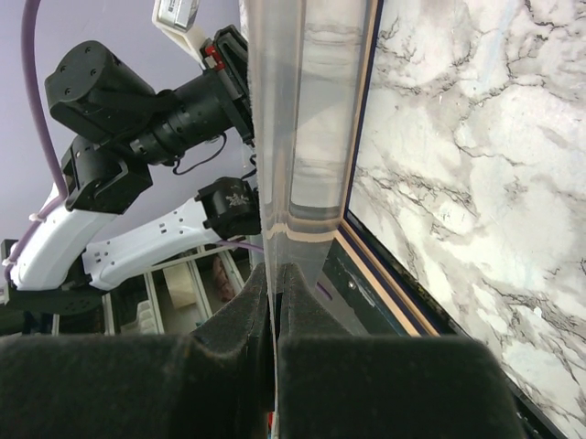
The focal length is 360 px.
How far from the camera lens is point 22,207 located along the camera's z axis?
706mm

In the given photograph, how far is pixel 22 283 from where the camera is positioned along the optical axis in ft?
1.442

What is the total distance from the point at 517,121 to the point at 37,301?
0.555 m

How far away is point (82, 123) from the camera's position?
0.303 m

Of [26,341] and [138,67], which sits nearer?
[26,341]

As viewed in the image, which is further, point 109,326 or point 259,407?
point 109,326

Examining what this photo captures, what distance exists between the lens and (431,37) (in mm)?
260

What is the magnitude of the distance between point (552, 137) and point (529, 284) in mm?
100

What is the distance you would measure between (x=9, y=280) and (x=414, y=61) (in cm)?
51.8

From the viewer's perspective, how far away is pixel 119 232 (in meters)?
0.832

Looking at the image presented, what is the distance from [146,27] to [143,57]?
0.049m

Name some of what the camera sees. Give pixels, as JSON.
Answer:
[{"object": "thin clear pane", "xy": [311, 137]}]

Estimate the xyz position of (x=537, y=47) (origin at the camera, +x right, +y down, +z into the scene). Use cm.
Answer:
(13.4, -9.7, 19.7)

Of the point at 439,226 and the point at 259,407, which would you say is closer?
the point at 259,407

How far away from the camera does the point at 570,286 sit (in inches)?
8.51

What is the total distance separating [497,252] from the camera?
25.9cm

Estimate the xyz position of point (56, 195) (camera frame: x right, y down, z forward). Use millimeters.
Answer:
(-258, -28, 384)

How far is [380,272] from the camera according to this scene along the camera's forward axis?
1.366ft
